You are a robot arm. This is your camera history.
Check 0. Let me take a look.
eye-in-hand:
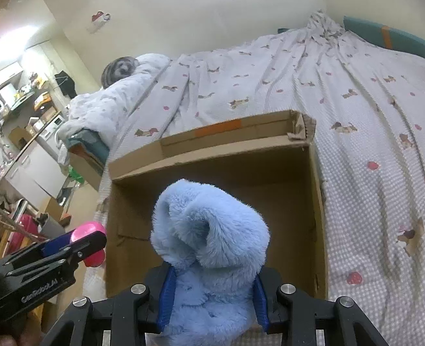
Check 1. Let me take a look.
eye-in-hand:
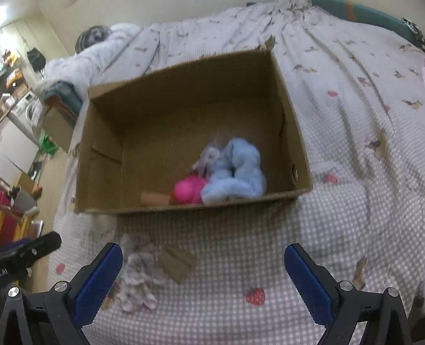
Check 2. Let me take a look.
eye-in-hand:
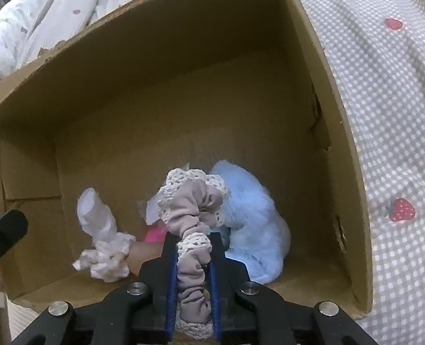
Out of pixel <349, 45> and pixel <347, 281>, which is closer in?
pixel <347, 281>
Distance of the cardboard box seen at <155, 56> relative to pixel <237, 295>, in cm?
17.2
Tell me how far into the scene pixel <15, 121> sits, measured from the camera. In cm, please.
19.7
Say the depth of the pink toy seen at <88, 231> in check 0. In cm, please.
17.1
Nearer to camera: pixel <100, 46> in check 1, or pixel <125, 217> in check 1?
pixel <125, 217> in check 1
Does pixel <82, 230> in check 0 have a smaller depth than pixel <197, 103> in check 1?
Yes
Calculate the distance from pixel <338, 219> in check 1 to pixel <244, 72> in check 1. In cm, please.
22.9
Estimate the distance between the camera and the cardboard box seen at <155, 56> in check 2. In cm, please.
17.6
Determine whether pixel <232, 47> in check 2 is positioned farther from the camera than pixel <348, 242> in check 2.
Yes
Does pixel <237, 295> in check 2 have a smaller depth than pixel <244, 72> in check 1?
Yes
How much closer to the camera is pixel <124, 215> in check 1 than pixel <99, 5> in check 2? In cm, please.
27.4
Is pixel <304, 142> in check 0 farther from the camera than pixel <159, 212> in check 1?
No
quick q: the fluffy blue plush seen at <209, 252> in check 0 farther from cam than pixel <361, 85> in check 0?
No
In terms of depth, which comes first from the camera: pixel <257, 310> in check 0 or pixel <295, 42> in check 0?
pixel <257, 310> in check 0
